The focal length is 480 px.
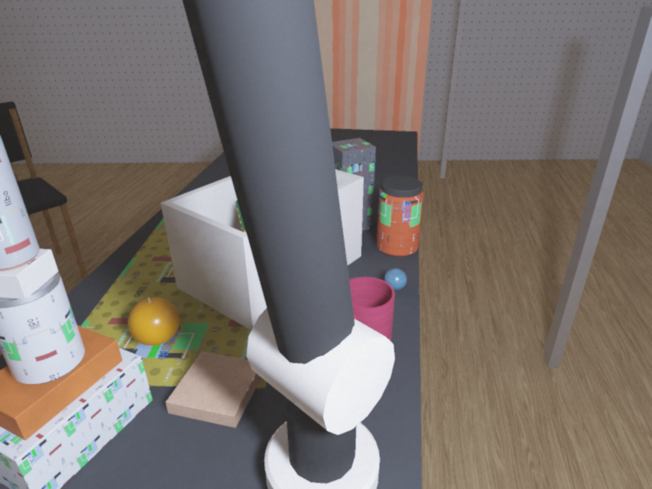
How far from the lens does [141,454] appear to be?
1.862 ft

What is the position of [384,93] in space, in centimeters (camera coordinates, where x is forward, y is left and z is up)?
(169.4, -20.7, 53.8)

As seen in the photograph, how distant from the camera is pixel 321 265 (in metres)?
0.352

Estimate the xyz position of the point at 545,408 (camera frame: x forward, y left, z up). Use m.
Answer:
(1.722, -0.794, -0.594)

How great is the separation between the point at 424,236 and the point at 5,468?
255.7cm

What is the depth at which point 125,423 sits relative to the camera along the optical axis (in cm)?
60.1

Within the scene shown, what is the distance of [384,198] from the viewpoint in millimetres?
915

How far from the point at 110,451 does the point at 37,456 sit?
0.304 feet

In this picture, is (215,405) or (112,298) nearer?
(215,405)

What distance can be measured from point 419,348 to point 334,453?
28.8cm

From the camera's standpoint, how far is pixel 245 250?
691mm

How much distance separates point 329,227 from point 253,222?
0.055 meters

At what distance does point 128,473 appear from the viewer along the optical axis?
1.789 ft

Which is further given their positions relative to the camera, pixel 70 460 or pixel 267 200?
pixel 70 460

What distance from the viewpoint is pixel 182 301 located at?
0.836m

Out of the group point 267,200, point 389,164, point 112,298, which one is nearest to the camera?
point 267,200

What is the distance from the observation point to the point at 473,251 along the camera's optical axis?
106.64 inches

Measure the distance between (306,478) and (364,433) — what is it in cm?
8.7

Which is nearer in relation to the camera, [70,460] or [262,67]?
[262,67]

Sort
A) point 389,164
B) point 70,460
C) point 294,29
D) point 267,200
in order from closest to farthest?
point 294,29 → point 267,200 → point 70,460 → point 389,164

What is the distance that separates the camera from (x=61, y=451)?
52.0 centimetres

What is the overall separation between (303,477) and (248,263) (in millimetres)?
312

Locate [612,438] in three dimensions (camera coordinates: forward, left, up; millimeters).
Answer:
(1611, -969, -655)
